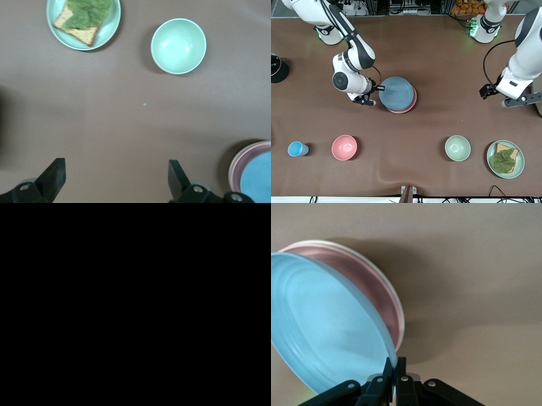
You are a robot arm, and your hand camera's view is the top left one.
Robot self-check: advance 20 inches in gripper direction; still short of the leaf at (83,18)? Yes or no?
No

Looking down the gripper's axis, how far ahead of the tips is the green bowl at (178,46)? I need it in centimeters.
Approx. 32.7 centimeters

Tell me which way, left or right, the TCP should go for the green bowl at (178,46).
Right

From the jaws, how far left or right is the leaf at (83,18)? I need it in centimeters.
10.6 centimeters left

